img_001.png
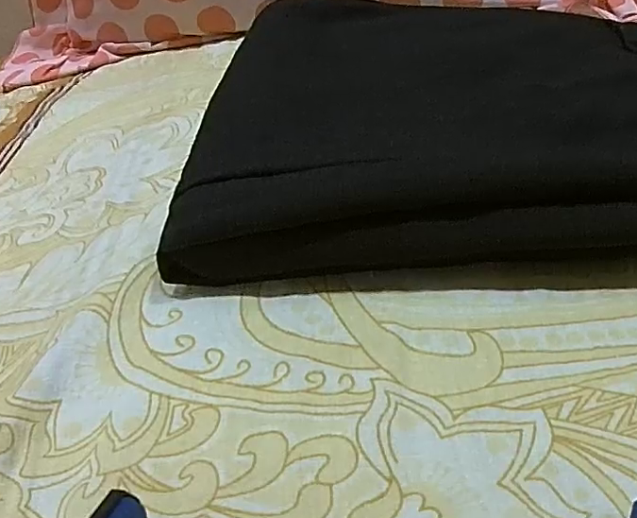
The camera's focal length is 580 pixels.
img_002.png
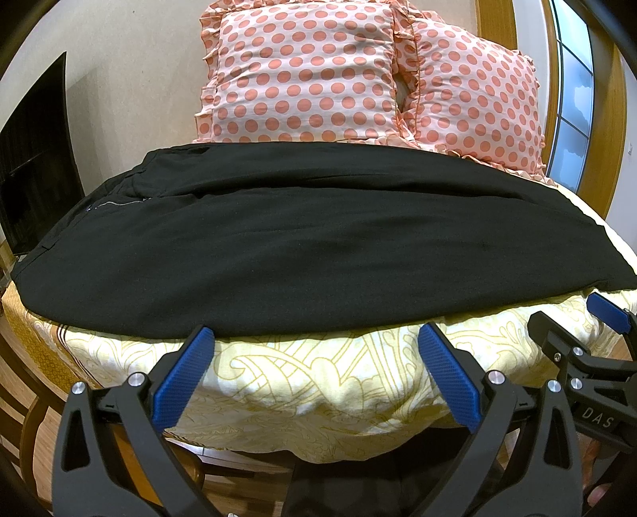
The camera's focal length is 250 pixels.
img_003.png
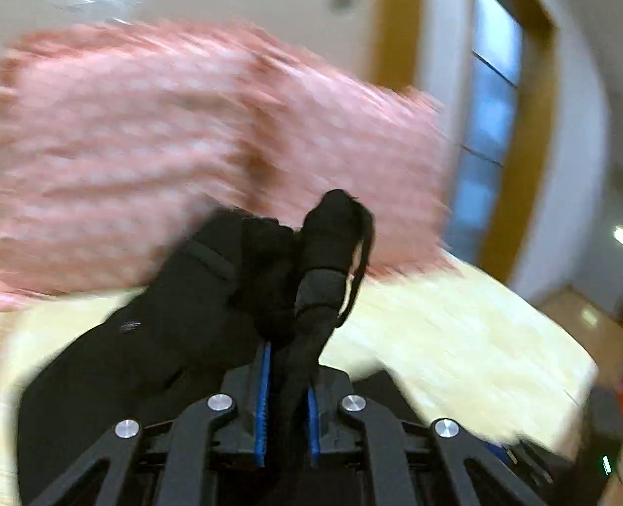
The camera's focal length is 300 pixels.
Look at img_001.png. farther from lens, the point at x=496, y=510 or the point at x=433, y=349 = point at x=433, y=349
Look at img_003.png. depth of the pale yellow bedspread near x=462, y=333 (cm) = 46
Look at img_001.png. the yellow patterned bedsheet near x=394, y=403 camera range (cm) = 14
